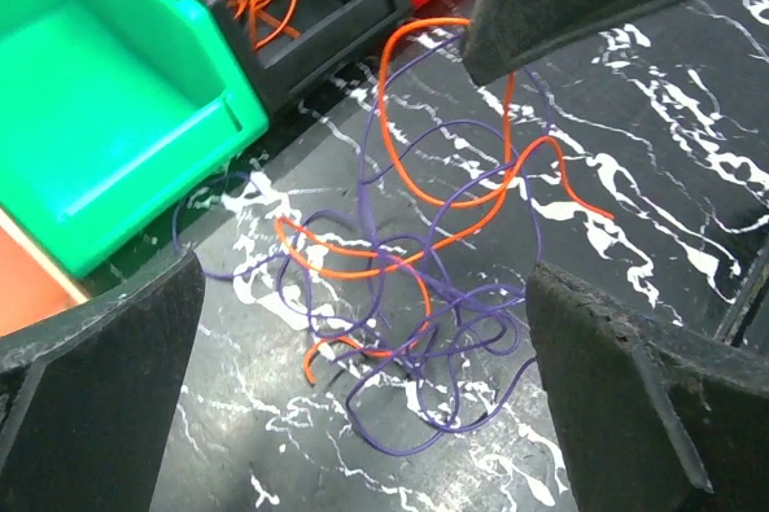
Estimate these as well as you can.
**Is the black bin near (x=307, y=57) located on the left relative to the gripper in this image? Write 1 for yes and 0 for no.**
1

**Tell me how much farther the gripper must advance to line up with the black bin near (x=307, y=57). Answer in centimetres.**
17.5 cm.

